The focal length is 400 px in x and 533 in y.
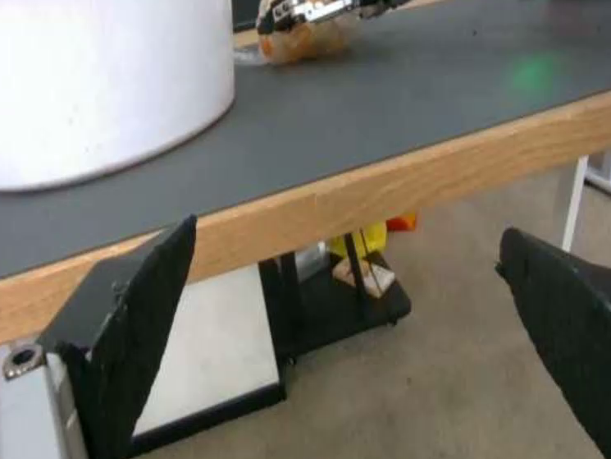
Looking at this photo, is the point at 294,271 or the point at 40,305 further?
the point at 294,271

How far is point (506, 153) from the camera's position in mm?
229

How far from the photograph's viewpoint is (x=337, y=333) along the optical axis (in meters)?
1.220

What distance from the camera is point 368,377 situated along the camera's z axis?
1.145 meters

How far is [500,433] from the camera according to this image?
95.7cm

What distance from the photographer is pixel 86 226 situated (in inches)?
8.26

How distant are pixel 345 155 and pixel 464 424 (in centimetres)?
94.5

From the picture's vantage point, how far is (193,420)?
1091 mm

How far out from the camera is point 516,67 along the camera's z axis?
29.2 centimetres

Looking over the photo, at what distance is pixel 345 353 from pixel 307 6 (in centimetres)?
98.9

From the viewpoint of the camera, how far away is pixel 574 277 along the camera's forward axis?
0.296 ft

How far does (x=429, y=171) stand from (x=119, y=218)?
16.8cm

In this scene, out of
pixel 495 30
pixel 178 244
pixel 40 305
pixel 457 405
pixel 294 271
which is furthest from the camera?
pixel 294 271

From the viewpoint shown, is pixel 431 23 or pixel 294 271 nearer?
pixel 431 23

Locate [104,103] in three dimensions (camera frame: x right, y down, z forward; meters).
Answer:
(-0.117, -0.055, 0.235)

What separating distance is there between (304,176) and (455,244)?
1448 mm

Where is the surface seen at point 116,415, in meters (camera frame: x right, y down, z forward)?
(-0.043, 0.032, 0.090)

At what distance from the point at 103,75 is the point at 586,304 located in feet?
0.788

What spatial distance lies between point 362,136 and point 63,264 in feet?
0.552

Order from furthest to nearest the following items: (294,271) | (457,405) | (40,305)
(294,271) > (457,405) > (40,305)

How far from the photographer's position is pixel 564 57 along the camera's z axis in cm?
29.3

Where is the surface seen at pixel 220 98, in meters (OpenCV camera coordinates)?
(-0.063, -0.073, 0.301)

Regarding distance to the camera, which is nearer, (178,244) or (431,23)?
(178,244)
